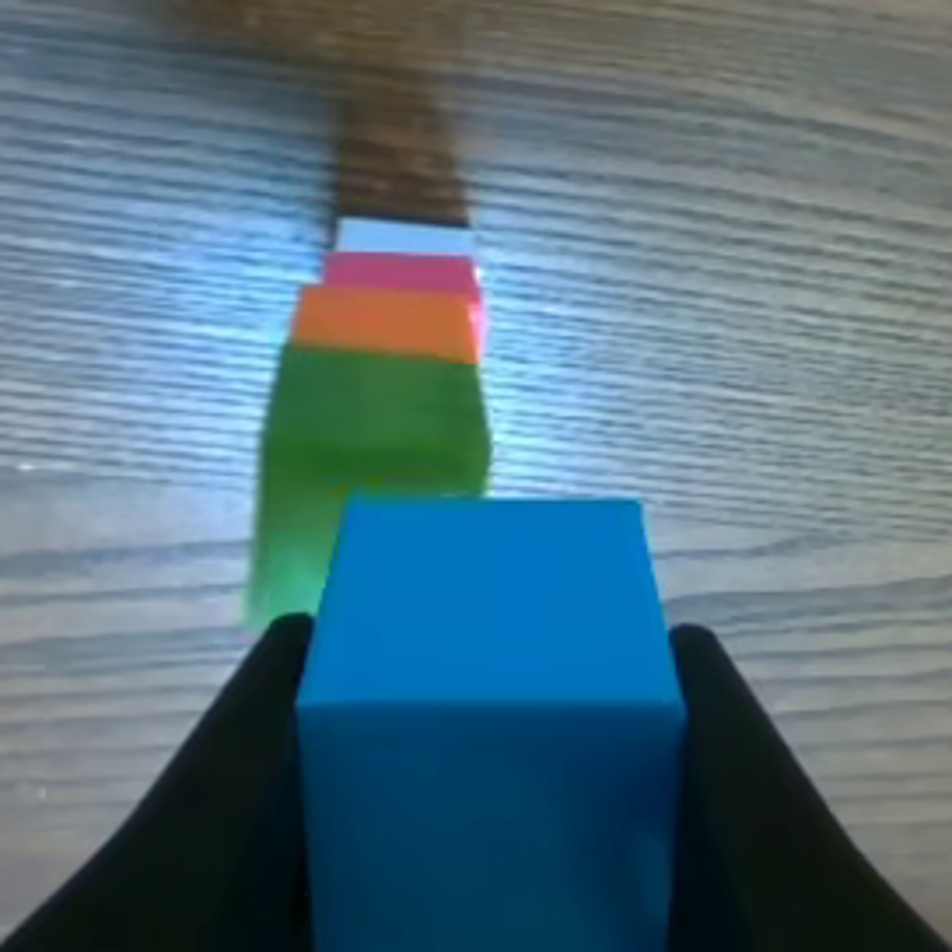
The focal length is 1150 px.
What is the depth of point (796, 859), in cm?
6.3
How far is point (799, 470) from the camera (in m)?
0.25
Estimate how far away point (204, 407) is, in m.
0.24
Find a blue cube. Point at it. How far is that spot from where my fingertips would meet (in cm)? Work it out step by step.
Where the fingertips would meet: at (492, 686), depth ≈ 9.9 cm
Blue cube: at (488, 691), depth ≈ 7.5 cm
Forward = object depth - fingertip depth = 7.5 - 9.9 = -2.4 cm
Right of the fingertips ≈ 0.0 cm
Down from the fingertips ≈ -0.7 cm
Straight-line distance = √(forward² + right² + down²) = √((-2.4)² + 0.0² + (-0.7)²) = 2.5 cm
